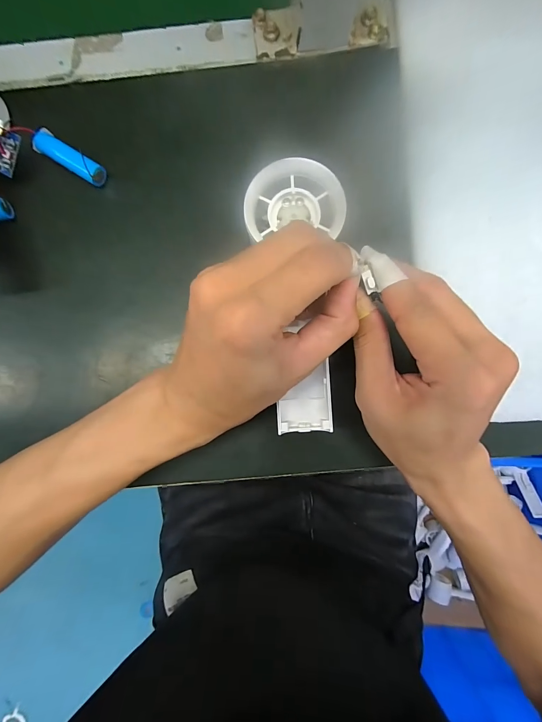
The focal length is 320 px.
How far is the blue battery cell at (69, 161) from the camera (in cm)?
23.4
